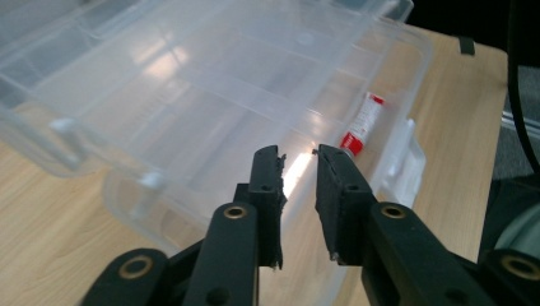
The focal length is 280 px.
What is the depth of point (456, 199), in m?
0.30
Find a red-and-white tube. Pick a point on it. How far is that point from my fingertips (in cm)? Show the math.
Where the fingertips would meet: pixel (293, 171), depth ≈ 11.4 cm
Red-and-white tube: pixel (357, 135), depth ≈ 32.9 cm
Ahead = object depth − fingertip depth = 32.9 − 11.4 = 21.5 cm
Right of the fingertips ≈ 9.4 cm
Down from the fingertips ≈ -2.8 cm
Straight-line distance = √(ahead² + right² + down²) = √(21.5² + 9.4² + (-2.8)²) = 23.6 cm
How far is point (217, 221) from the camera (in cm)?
6.8
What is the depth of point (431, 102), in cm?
38.1
